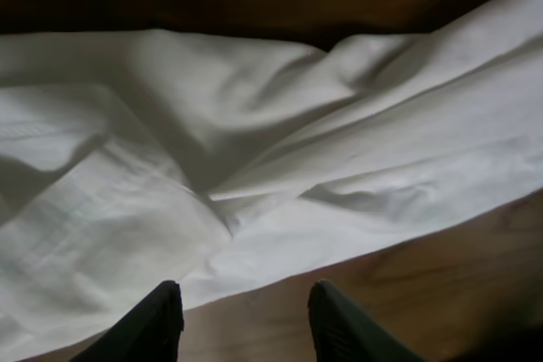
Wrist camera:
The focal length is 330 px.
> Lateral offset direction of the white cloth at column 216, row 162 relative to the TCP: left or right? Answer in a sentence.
With the gripper as reference, the white cloth at column 216, row 162 sits to the left.
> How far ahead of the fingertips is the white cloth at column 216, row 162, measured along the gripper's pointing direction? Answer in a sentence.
Depth-wise, along the approach, the white cloth at column 216, row 162 lies in front of the fingers by 0.098 m.
